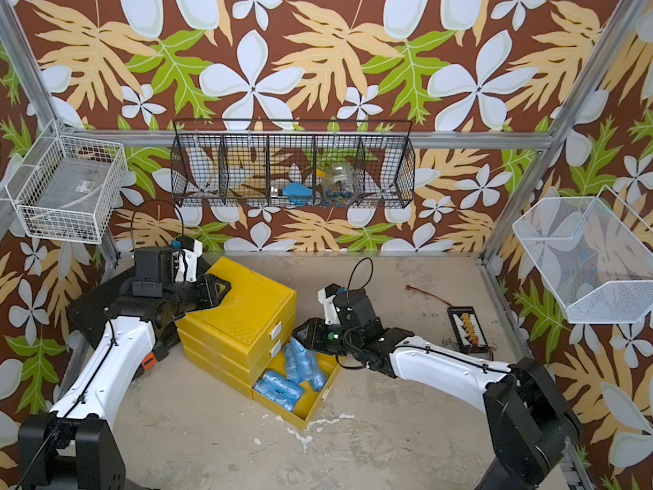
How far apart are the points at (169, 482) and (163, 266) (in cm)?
46.6
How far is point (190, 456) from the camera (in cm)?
85.3
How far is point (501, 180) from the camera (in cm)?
106.3
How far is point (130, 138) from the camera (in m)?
0.94
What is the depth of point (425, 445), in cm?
87.0
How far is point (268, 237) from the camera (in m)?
1.23
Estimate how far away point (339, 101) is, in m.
0.90
